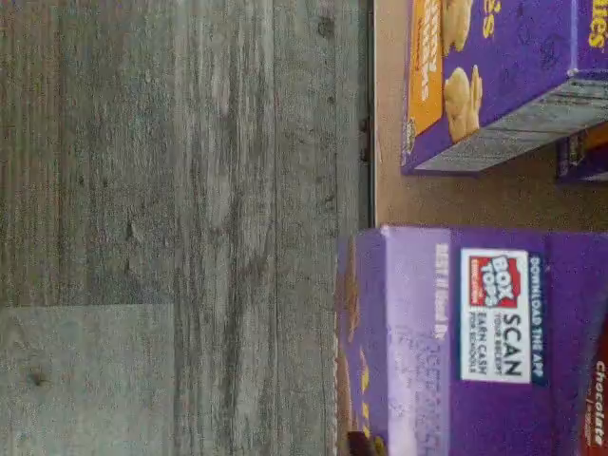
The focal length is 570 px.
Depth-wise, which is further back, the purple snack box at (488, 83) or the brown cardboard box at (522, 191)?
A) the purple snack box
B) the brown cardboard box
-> B)
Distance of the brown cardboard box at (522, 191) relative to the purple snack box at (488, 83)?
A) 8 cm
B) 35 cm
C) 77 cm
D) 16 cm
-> D)
